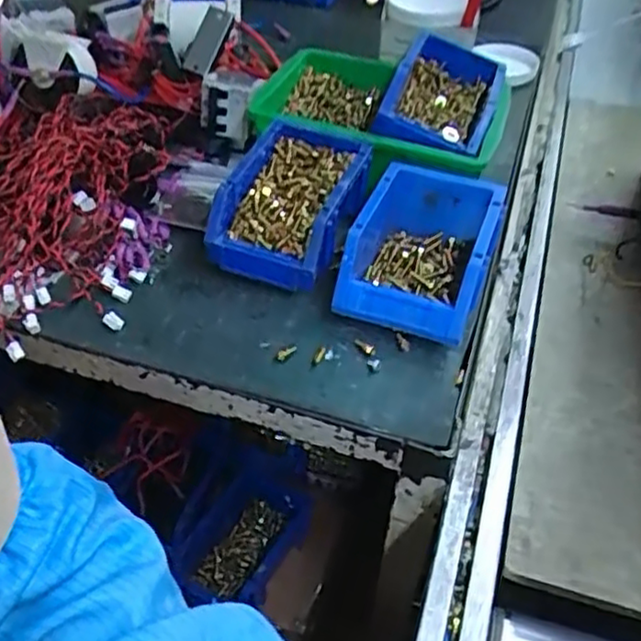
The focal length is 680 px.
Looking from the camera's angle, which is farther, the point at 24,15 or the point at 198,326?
the point at 24,15

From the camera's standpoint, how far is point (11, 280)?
0.560m

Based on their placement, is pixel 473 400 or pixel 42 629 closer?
pixel 42 629

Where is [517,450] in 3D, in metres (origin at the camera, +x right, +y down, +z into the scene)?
(0.151, 0.100, 0.522)

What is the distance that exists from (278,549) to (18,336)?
445mm

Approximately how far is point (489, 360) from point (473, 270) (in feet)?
0.276

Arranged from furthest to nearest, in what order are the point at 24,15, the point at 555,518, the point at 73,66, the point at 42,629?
the point at 24,15, the point at 73,66, the point at 555,518, the point at 42,629

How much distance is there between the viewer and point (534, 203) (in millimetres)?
775

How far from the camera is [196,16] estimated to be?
2.574ft

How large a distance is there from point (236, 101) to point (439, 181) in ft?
0.778

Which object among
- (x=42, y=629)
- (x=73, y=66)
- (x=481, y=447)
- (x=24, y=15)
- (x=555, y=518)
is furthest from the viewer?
(x=24, y=15)

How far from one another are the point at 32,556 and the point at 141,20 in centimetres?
73.1

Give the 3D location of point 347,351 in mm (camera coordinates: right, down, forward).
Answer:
(22, 25, 550)

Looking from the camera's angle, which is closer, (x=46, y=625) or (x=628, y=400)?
(x=46, y=625)

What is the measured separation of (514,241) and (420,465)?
312mm

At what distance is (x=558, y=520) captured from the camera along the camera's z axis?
47.2cm

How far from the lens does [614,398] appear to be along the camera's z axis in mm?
552

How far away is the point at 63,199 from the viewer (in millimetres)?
598

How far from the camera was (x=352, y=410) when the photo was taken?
50.1cm

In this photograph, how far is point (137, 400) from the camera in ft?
2.823

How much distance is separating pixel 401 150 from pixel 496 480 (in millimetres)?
320

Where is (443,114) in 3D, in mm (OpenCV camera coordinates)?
(127, -214, 707)

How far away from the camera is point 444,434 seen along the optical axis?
48.8cm
